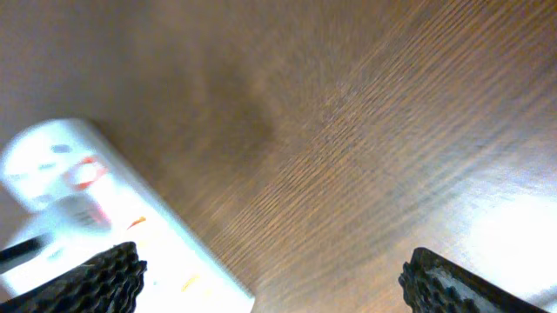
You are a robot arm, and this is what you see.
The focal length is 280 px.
Out of the point at (190, 219) and the point at (468, 198), the one further from the camera is the point at (190, 219).
The camera is separated from the point at (193, 143) by twenty centimetres.
The point at (550, 217) lies at roughly sixteen centimetres from the camera.
The depth at the point at (479, 239) is seventeen centimetres.
Relative to the camera, the point at (256, 19) sits at a depth of eighteen centimetres.
The distance between the lens and the point at (510, 135) is sixteen centimetres.
Taking depth into account, the point at (468, 198) and the point at (256, 19) are seventeen centimetres apart.
